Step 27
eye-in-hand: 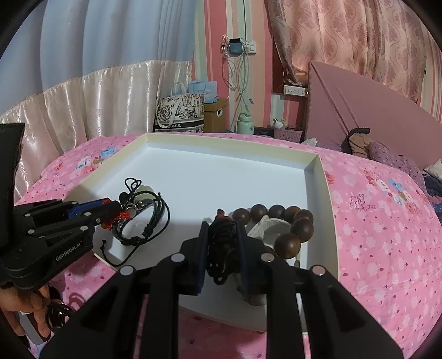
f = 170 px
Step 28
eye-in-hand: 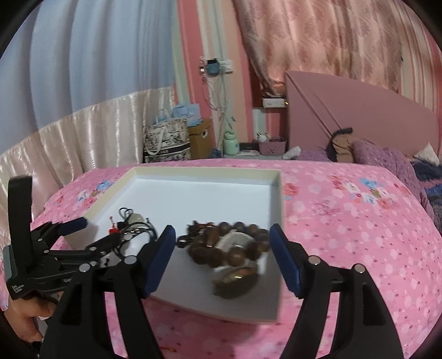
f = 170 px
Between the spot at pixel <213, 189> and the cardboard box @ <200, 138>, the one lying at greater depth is the cardboard box @ <200, 138>.
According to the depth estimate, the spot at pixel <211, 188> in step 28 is 31.6 cm from the camera.
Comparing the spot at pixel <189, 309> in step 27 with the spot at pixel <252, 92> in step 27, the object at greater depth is the spot at pixel <252, 92> in step 27.
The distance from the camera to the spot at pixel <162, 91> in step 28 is 103.1 cm.
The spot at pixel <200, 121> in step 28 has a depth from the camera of 105.4 cm.
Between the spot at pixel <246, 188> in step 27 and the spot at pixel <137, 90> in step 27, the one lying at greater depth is the spot at pixel <137, 90> in step 27.
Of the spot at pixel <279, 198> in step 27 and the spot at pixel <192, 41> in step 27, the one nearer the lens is the spot at pixel <279, 198> in step 27.
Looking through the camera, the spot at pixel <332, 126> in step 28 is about 89.9 cm away.
